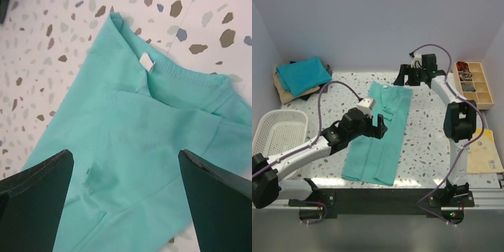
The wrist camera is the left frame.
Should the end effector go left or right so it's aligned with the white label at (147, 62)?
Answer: right
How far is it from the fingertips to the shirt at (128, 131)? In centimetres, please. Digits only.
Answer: 11.6
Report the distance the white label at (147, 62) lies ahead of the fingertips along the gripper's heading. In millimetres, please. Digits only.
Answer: 143
